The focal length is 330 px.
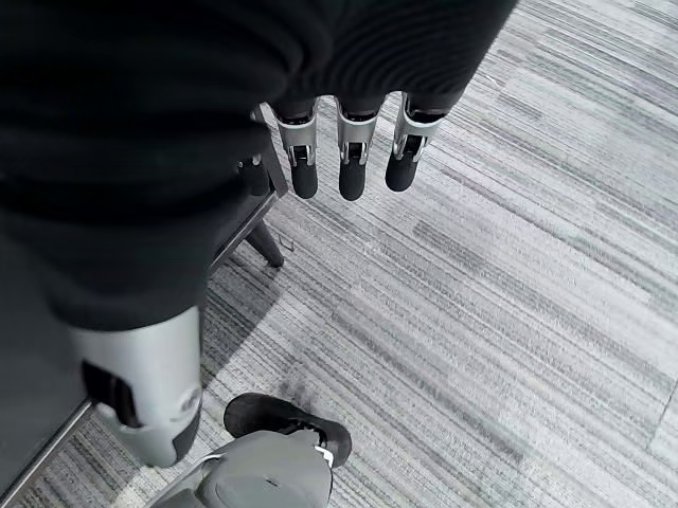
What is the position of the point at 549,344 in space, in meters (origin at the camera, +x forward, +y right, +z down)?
(0.508, 0.346, 0.113)

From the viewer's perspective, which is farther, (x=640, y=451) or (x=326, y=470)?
(x=640, y=451)

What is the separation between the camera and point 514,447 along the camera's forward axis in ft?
1.555

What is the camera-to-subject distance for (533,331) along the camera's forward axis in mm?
516

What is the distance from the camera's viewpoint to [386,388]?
0.515 metres

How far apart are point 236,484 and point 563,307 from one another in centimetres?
53.8

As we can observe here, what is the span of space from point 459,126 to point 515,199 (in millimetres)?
182

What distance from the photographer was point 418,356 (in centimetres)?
52.5

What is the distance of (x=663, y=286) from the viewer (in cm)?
51.5

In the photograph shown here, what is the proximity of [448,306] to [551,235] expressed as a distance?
21.5 centimetres

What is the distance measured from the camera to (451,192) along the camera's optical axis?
60.8cm

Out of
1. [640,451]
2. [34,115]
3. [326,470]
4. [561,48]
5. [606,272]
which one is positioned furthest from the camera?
[561,48]

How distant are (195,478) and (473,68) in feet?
0.834

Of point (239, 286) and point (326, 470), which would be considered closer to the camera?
point (326, 470)

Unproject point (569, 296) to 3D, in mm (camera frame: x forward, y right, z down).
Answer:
(527, 391, 42)

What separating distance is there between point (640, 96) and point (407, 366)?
687 millimetres

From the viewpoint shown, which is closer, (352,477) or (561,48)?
(352,477)

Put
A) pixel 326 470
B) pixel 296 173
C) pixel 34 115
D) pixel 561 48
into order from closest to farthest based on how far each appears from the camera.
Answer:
pixel 34 115 → pixel 296 173 → pixel 326 470 → pixel 561 48

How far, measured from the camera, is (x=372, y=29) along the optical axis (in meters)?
0.065

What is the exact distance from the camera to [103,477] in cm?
51.0

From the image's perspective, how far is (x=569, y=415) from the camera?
0.478 metres

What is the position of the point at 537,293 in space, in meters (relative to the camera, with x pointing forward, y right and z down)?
(0.534, 0.345, 0.037)

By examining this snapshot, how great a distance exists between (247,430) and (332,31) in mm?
510
